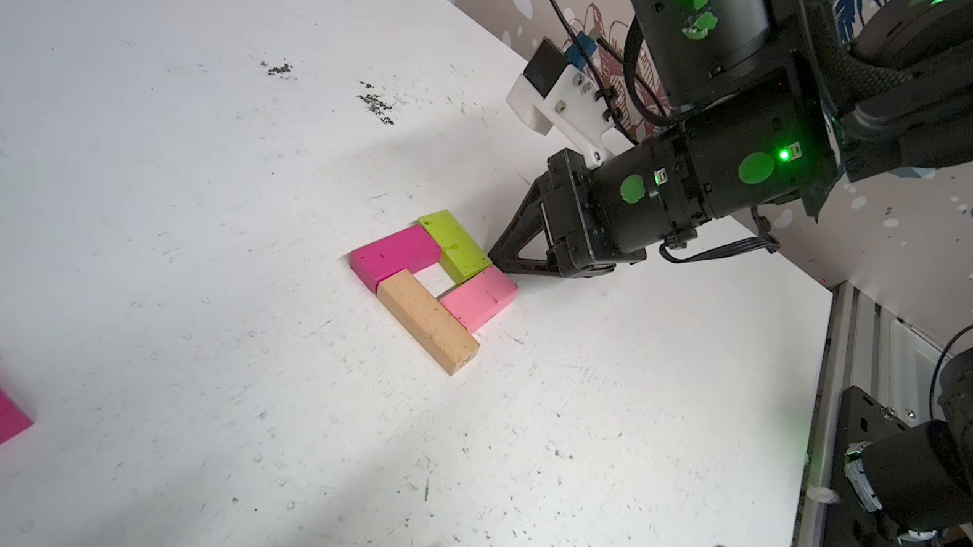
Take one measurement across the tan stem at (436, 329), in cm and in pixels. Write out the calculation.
Real size ≈ 7.7 cm
Opposite edges: (388, 277), (466, 362)
Apparent size = √((466 - 388)² + (362 - 277)²) = 115 px
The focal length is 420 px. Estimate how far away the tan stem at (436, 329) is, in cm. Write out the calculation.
Distance from the camera = focal length × real size / apparent size = 420 × 7.7 / 115 = 28.1 cm
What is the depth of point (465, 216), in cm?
36.6
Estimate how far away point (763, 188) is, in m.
0.211
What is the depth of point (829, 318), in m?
0.491
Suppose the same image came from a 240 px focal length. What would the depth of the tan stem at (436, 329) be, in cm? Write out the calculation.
Distance from the camera = focal length × real size / apparent size = 240 × 7.7 / 115 = 16.1 cm
